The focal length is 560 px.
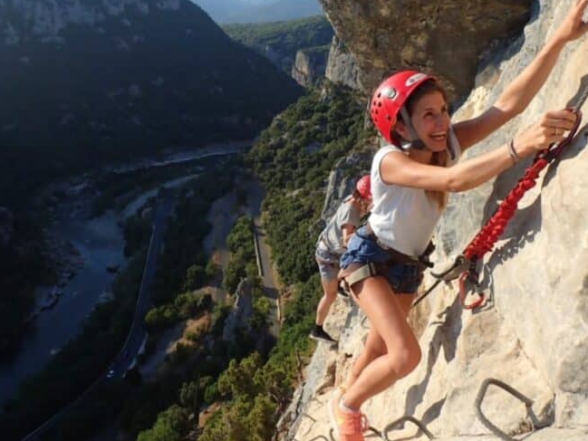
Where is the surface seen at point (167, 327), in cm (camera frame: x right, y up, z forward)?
(-841, -709, 3706)

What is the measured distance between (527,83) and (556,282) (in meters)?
1.33

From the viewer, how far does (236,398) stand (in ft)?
63.7

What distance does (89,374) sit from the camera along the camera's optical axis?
118ft

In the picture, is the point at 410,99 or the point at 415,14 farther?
the point at 415,14

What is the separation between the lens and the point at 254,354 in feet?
75.0

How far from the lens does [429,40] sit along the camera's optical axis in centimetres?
770

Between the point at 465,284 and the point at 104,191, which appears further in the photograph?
the point at 104,191

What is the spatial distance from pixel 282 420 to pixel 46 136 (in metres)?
70.2

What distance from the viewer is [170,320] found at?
36.7m

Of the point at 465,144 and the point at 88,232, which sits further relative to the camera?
the point at 88,232

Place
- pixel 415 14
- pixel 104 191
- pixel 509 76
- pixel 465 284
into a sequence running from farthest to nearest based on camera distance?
pixel 104 191, pixel 415 14, pixel 509 76, pixel 465 284

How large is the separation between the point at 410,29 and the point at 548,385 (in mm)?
5907

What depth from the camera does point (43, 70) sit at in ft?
261

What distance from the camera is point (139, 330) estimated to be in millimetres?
39769

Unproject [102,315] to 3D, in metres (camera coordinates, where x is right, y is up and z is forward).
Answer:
(-14.79, -7.36, 43.20)

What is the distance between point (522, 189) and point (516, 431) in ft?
4.46

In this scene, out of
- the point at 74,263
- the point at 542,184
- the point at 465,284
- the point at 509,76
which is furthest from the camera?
the point at 74,263

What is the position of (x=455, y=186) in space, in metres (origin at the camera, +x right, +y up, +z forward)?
(0.86, 0.18, 3.01)

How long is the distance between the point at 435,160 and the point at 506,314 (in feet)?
3.64

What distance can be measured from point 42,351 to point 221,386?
26513 mm

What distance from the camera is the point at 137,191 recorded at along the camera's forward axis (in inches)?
2603

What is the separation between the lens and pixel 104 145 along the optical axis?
75.7m
